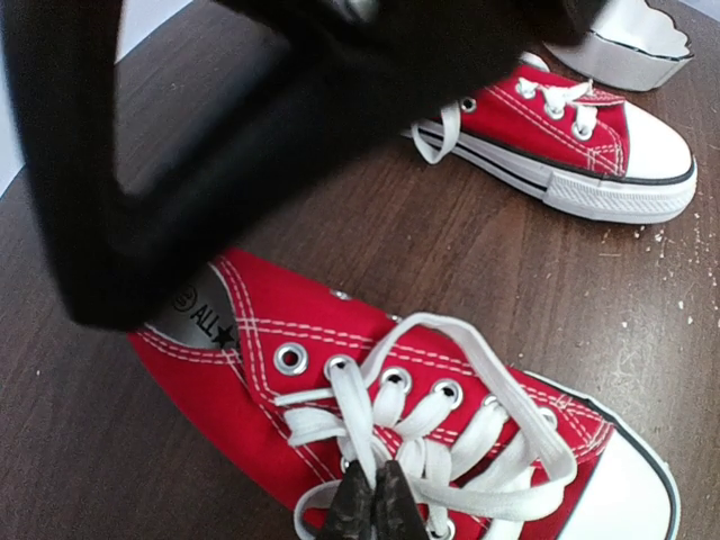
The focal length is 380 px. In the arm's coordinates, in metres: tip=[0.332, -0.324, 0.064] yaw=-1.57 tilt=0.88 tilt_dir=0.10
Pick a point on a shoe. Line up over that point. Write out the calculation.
Shoe: at (568, 143)
Where the gripper would land: (387, 469)
Error right in the picture ≈ 0.087 m
Error up in the picture ≈ 0.128 m
Picture right, in the arm's axes = (cos(yaw), sin(yaw)) = (cos(-1.57), sin(-1.57)) = (0.001, -1.000)
Picture up, in the arm's axes = (-sin(yaw), cos(yaw)) = (1.000, 0.001)
Move = error right × picture right + error up × picture up = 0.087 × (0.001, -1.000) + 0.128 × (1.000, 0.001) = (0.128, -0.087) m
New position = tip + move = (0.332, -0.324) + (0.128, -0.087) = (0.460, -0.411) m
Distance to move = √(0.128² + (-0.087)²) = 0.155 m
Lined up before moving (within 0.02 m)? 0.155 ≥ 0.02, so no
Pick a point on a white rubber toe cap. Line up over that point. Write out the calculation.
White rubber toe cap: at (660, 156)
Where the gripper would land: (387, 469)
Error right in the picture ≈ 0.137 m
Error up in the picture ≈ 0.122 m
Picture right, in the arm's axes = (cos(yaw), sin(yaw)) = (cos(-1.57), sin(-1.57)) = (0.001, -1.000)
Picture up, in the arm's axes = (-sin(yaw), cos(yaw)) = (1.000, 0.001)
Move = error right × picture right + error up × picture up = 0.137 × (0.001, -1.000) + 0.122 × (1.000, 0.001) = (0.122, -0.137) m
New position = tip + move = (0.332, -0.324) + (0.122, -0.137) = (0.454, -0.461) m
Distance to move = √(0.122² + (-0.137)²) = 0.183 m
Lined up before moving (within 0.02 m)? 0.183 ≥ 0.02, so no
